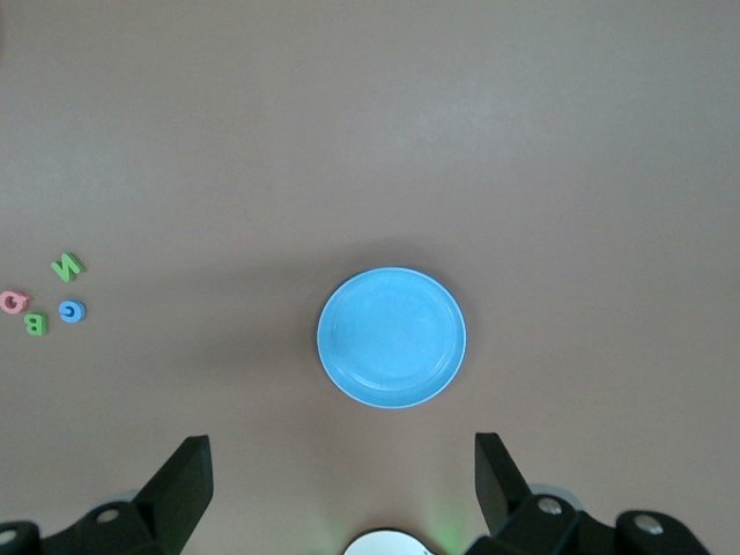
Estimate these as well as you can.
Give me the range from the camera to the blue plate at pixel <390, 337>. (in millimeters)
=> Approx. 616 millimeters.
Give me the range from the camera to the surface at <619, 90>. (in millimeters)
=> Approx. 543 millimeters.
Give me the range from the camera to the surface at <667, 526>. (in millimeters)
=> Approx. 92 millimeters.
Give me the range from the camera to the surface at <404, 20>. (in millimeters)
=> Approx. 535 millimeters.
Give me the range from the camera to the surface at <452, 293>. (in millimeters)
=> Approx. 605 millimeters.
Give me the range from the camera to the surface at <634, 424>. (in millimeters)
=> Approx. 635 millimeters.
